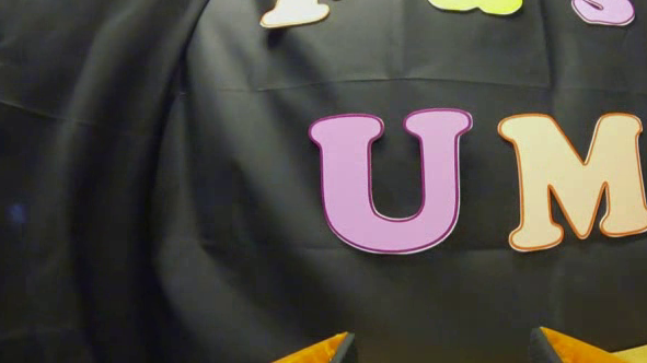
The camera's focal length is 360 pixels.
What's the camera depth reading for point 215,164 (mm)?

Around 752 mm

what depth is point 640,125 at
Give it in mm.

Around 490 mm

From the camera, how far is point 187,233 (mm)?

Around 746 mm

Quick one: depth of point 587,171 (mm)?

Around 518 mm

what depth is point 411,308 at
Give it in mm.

Around 628 mm

